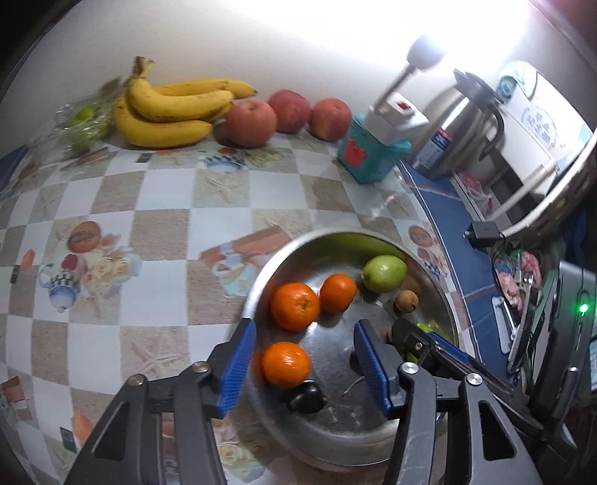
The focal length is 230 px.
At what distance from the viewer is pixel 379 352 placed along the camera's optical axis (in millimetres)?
87

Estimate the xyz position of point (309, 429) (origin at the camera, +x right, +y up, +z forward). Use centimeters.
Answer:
(0.6, -14.1, 15.7)

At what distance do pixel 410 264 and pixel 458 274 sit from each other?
152mm

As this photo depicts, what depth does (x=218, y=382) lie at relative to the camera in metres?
0.071

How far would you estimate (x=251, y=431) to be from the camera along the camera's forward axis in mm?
147

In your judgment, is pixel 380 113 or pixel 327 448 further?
pixel 380 113

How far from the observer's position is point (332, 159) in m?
0.338

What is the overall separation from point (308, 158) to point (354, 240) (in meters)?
0.161

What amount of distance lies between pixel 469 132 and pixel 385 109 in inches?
11.59

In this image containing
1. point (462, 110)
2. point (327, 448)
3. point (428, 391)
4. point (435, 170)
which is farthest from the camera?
point (435, 170)

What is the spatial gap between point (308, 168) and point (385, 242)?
5.99 inches

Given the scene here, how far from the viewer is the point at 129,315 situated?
15.5cm

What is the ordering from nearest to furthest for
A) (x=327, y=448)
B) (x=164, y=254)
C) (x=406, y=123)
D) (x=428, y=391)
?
(x=428, y=391) → (x=327, y=448) → (x=164, y=254) → (x=406, y=123)

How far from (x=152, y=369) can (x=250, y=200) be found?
200mm

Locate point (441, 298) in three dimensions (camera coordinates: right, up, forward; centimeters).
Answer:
(16.4, -4.2, 23.4)

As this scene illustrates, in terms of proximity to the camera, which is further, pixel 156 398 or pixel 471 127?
pixel 471 127

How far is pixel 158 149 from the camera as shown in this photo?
0.795 ft

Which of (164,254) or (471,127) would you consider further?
(471,127)

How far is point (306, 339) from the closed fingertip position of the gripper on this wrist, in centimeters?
7.7

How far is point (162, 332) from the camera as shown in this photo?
0.161 metres

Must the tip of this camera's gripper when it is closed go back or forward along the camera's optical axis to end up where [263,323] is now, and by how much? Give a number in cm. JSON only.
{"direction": "forward", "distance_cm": 4.7}

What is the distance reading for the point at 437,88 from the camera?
32.0cm

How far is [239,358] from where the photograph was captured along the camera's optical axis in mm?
90

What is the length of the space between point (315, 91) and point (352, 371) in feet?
1.477

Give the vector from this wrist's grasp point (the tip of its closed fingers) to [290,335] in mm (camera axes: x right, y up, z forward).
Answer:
(-11, -29, 65)

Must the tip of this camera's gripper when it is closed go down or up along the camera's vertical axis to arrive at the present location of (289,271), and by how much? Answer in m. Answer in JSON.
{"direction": "up", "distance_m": 0.027}

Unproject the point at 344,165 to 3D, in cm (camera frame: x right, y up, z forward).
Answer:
(6.6, 15.4, 33.4)
